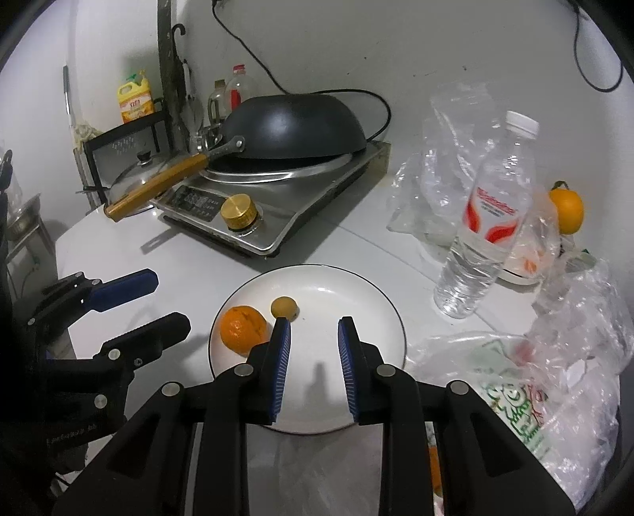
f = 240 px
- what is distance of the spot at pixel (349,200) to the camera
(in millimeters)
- Somewhere near 444 mm.
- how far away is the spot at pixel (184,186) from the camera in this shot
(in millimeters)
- Close to 343 mm.
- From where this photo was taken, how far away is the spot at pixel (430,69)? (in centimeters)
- Around 35.0 cm.
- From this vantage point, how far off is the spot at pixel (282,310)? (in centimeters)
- Maybe 23.1 cm.
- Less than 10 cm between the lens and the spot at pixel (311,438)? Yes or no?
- No
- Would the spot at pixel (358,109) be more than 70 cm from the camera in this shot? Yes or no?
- No
